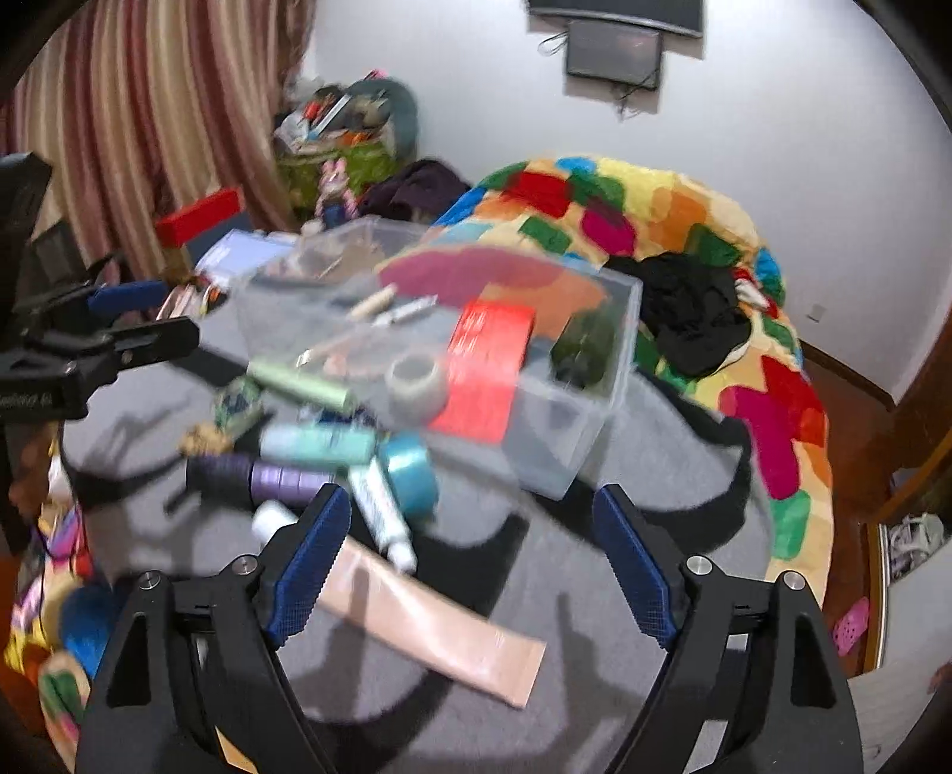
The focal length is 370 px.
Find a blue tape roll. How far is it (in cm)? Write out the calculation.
Pixel: (404, 458)
Edge pixels: (395, 435), (428, 515)
Size in pixels = sqrt((428 - 395)^2 + (515 - 435)^2) = 87 px
Real size: about 4.1 cm
Depth = focal length * real size / size in pixels = 370 * 4.1 / 87 = 17.4 cm
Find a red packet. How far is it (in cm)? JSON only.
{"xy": [491, 337], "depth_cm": 26.7}
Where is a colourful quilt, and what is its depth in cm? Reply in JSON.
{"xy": [576, 208], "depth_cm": 70.0}
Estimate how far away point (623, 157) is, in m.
1.253
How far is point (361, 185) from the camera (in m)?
1.353
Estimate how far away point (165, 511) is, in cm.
15.6
